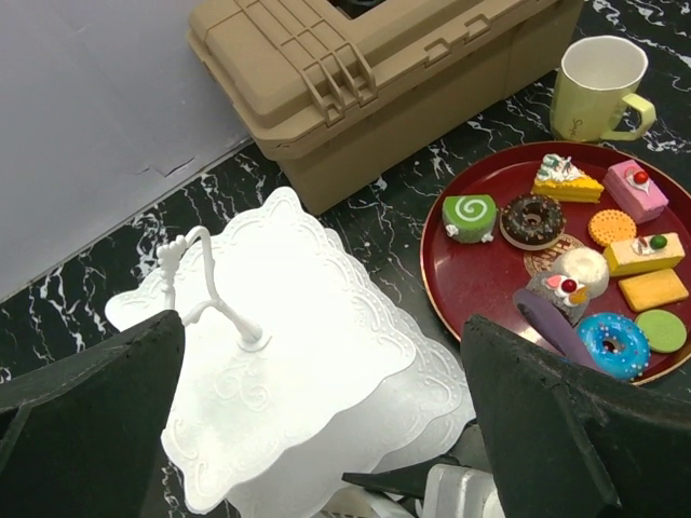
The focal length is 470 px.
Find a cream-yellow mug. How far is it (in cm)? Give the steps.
Pixel: (605, 62)
Endpoints: (603, 36), (603, 139)
Size in pixels = 139 − 36 = 103 px
Actual size ≈ 11.3 cm
Distance from the camera = focal length × actual size / size in pixels = 470 × 11.3 / 103 = 51.6 cm
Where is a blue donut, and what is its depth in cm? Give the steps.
Pixel: (601, 328)
Endpoints: (596, 314), (637, 375)
Size in pixels = √((637 − 596)² + (375 − 314)²) = 73 px
Actual size ≈ 6.5 cm
Distance from the camera = focal length × actual size / size in pixels = 470 × 6.5 / 73 = 41.8 cm
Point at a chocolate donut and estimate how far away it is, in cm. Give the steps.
Pixel: (532, 220)
Endpoints: (500, 222), (565, 222)
Size in pixels = 565 − 500 = 65 px
Actual size ≈ 6.8 cm
Distance from the camera = focal length × actual size / size in pixels = 470 × 6.8 / 65 = 49.2 cm
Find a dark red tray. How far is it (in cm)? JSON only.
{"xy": [475, 274], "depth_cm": 53.6}
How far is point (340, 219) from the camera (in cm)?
61.4
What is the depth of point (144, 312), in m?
0.299
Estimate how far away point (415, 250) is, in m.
0.570
